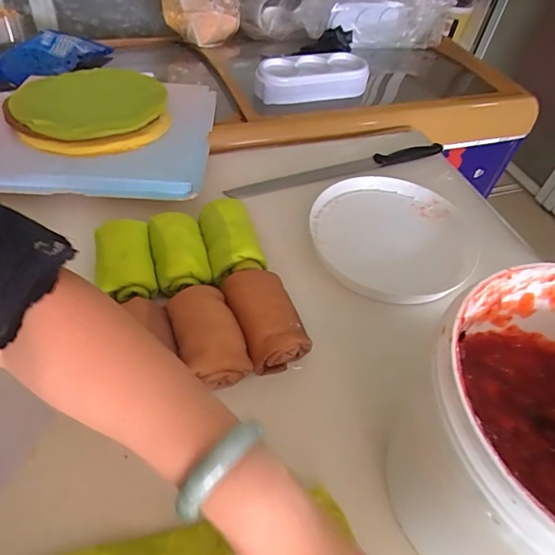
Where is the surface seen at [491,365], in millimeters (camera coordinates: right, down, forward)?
(173, 71, 365)

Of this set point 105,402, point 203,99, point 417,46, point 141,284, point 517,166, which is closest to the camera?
point 105,402

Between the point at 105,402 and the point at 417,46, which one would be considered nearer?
the point at 105,402

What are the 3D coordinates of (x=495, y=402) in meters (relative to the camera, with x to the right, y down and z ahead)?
(0.165, 0.095, 0.342)

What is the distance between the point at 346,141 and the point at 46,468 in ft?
2.083

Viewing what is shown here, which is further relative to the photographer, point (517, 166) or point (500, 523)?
point (517, 166)

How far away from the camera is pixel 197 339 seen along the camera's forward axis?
41.4cm

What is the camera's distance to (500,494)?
22.7 cm

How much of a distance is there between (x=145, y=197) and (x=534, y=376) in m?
0.461

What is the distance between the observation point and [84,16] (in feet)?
3.615

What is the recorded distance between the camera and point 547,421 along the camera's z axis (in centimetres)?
34.1

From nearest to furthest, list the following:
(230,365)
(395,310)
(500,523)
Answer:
(500,523) < (230,365) < (395,310)

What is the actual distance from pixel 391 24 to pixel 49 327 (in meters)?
1.081

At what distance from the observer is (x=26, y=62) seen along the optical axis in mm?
785

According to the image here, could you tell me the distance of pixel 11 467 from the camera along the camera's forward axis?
0.376 meters

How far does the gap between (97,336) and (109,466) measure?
170 millimetres

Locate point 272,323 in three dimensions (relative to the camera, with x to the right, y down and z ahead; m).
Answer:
(-0.005, 0.045, 0.433)

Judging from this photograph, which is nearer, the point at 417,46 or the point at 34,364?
the point at 34,364

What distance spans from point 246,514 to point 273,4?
45.88 inches

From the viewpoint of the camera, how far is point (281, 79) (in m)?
0.770

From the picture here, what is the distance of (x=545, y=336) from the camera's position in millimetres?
381

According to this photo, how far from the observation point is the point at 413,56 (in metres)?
1.132

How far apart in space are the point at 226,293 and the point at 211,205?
128 mm
